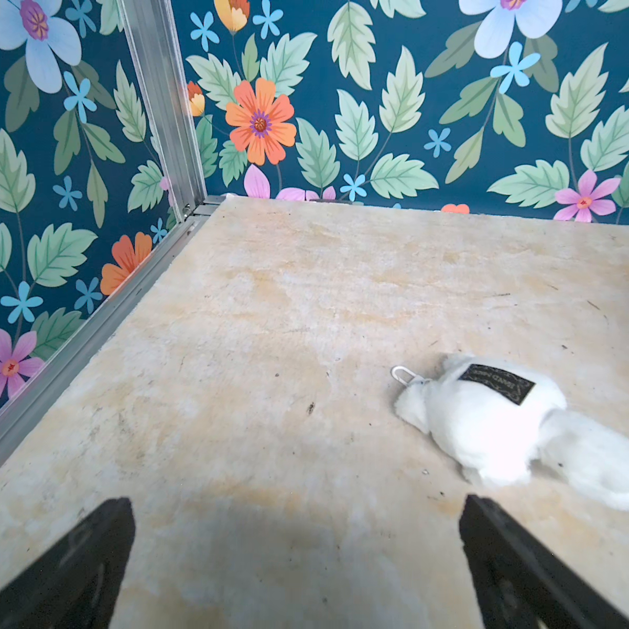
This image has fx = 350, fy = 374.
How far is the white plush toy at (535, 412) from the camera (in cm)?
15.9
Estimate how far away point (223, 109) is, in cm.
42.6
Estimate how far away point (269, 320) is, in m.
0.28
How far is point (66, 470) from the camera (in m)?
0.20
